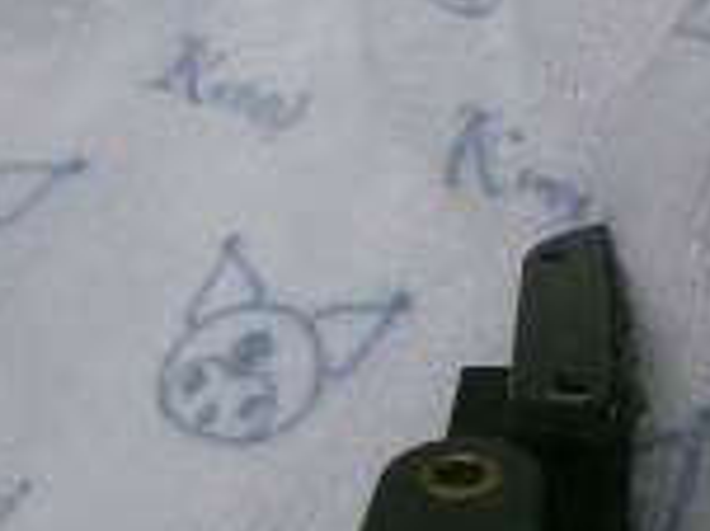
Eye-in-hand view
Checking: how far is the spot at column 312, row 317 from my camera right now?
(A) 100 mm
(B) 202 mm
A
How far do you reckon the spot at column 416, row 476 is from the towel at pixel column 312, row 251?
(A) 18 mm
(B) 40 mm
B
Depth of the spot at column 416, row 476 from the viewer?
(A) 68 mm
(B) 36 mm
A
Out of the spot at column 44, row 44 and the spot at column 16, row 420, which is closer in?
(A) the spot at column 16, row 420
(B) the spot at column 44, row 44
A
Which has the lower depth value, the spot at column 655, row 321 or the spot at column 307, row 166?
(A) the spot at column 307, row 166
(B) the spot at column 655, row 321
B
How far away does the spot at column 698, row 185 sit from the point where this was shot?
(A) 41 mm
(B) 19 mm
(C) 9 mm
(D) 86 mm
D
